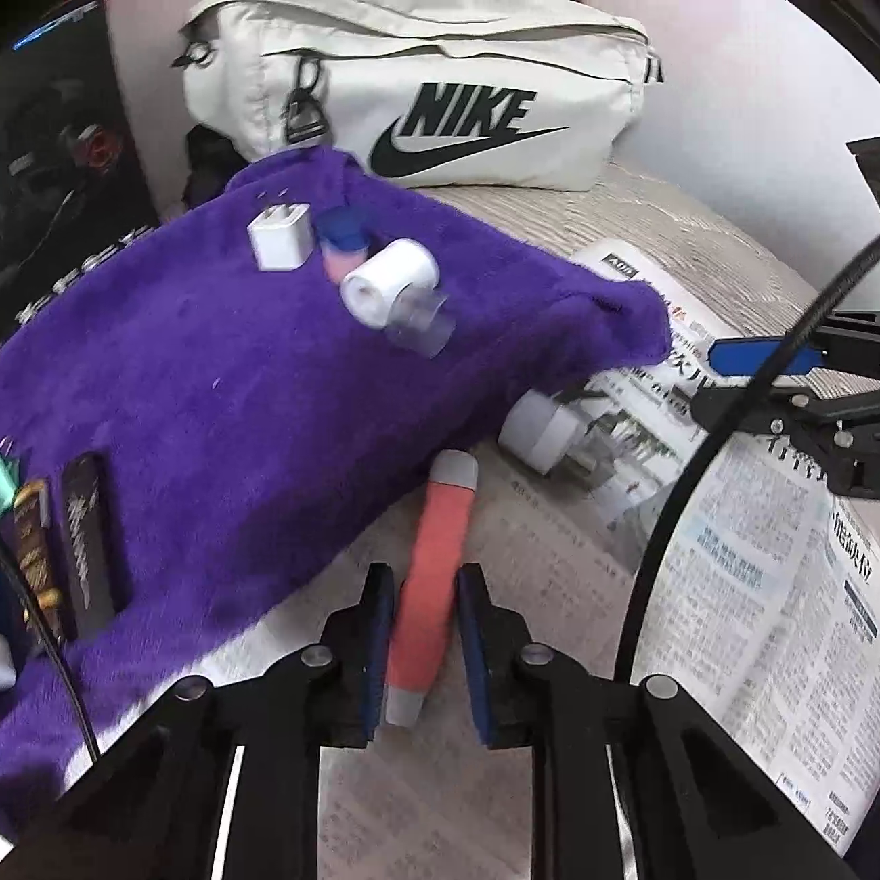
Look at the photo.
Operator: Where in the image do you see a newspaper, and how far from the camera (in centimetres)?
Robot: (767, 608), 11.3 centimetres
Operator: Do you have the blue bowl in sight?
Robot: no
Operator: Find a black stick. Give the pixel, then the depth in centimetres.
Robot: (84, 547), 11.1 centimetres
